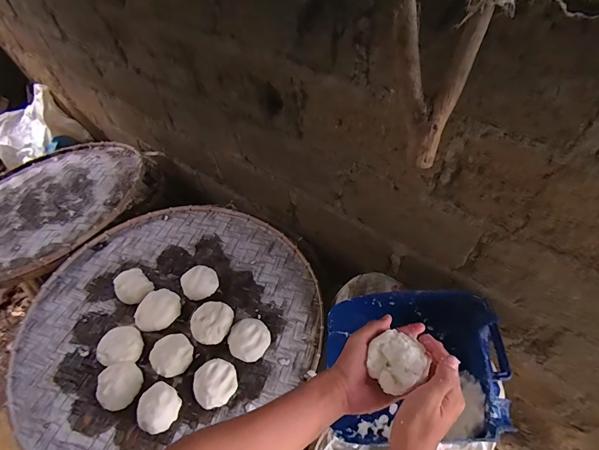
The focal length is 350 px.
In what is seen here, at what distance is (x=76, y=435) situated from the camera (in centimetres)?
68.8

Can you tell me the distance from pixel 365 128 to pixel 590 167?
0.331 m

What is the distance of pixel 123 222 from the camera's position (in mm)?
1010

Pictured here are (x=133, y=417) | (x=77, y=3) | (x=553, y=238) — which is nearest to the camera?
(x=553, y=238)

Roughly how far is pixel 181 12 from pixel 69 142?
101.8cm

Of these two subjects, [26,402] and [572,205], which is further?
[26,402]

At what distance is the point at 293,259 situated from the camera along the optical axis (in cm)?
97.2

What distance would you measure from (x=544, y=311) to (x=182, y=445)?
0.661 metres

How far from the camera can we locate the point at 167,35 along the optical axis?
80.0 cm

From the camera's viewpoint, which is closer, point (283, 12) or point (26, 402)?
point (283, 12)

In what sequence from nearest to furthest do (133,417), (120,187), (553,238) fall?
(553,238)
(133,417)
(120,187)

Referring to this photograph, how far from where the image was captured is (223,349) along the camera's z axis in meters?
0.801

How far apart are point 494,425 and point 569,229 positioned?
0.357 metres

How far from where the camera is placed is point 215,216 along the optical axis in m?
1.058

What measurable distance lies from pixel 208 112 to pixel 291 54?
1.310 feet

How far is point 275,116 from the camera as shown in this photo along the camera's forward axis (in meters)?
0.781

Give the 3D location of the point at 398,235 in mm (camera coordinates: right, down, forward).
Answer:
(223, 23, 779)

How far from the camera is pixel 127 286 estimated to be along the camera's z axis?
2.857 feet

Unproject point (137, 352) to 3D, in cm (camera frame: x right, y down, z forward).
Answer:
(-36.7, 28.8, 78.6)

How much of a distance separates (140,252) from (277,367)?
0.496 metres

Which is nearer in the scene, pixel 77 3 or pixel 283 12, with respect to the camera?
pixel 283 12

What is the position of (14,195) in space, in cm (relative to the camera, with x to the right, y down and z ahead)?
(-93.0, -9.5, 112.9)

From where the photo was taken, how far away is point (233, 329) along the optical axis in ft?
2.654
